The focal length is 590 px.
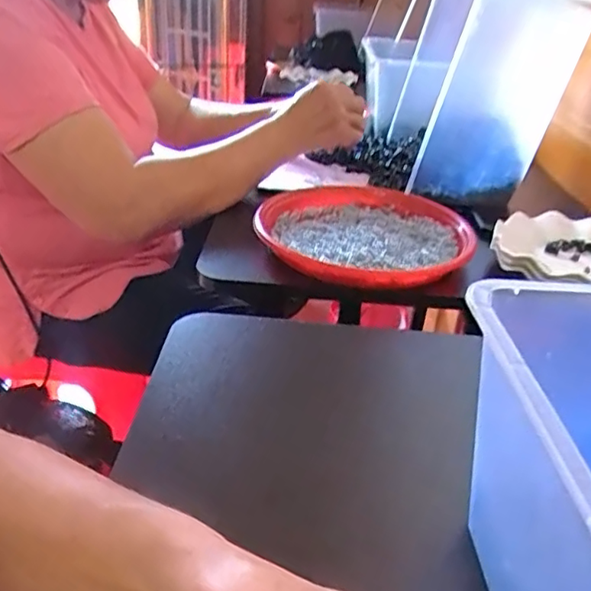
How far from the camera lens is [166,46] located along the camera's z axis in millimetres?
2266

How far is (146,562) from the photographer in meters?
0.234

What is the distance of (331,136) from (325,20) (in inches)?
46.40

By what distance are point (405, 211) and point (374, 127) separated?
0.360 metres

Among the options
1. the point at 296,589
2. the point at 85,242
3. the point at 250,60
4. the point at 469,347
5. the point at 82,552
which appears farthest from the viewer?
the point at 250,60

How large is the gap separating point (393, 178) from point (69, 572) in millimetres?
712

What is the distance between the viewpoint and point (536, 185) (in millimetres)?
924

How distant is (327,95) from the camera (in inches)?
30.22

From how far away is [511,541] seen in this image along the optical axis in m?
0.280

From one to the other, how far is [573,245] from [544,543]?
509mm

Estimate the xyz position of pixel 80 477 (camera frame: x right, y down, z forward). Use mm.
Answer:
(-109, 92, 300)

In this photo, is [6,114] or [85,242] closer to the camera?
[6,114]

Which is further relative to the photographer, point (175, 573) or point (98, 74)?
point (98, 74)

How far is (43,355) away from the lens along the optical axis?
0.888 meters

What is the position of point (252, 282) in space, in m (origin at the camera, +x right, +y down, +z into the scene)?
(-0.043, -0.013, 0.592)

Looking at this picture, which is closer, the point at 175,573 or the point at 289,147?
the point at 175,573

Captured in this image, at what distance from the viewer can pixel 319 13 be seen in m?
1.803

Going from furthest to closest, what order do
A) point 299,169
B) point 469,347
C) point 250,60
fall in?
point 250,60 > point 299,169 > point 469,347

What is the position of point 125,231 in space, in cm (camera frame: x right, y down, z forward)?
(-21.4, -8.0, 74.4)

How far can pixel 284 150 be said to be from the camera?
0.799 metres

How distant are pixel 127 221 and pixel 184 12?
5.771 ft

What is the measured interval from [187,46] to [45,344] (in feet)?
5.550

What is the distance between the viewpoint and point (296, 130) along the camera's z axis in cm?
79.2
